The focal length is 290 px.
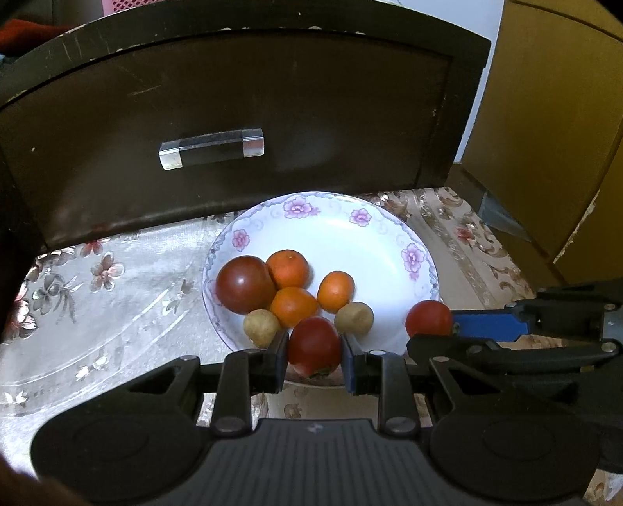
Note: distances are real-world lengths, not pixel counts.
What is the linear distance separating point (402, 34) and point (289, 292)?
0.780 ft

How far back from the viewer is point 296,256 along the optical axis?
220 millimetres

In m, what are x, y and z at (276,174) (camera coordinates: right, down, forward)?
(-0.034, -0.077, 0.274)

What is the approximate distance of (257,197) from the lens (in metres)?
0.287

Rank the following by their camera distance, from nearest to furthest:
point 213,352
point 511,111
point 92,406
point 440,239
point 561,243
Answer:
1. point 92,406
2. point 213,352
3. point 440,239
4. point 561,243
5. point 511,111

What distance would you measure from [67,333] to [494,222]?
37.25 inches

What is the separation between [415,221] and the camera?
1.003 feet

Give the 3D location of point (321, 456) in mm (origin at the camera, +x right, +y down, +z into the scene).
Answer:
(2, 40, 48)

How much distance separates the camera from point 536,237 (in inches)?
23.08

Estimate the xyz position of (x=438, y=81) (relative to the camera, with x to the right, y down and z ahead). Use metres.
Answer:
(0.125, -0.173, 0.233)

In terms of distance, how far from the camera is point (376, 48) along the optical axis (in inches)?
7.89

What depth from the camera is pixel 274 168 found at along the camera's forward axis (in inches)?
10.56

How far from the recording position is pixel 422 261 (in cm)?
22.8

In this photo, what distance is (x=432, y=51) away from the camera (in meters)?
0.208

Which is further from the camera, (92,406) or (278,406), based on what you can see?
(278,406)

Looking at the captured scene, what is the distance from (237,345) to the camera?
6.79 inches

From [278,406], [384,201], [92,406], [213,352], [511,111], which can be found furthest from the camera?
[511,111]

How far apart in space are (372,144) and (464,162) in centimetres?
71.1

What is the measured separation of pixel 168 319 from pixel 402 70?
0.299 metres

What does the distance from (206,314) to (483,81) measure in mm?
921

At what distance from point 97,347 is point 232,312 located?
0.419ft

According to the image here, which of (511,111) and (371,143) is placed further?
(511,111)

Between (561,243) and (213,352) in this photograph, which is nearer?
(213,352)
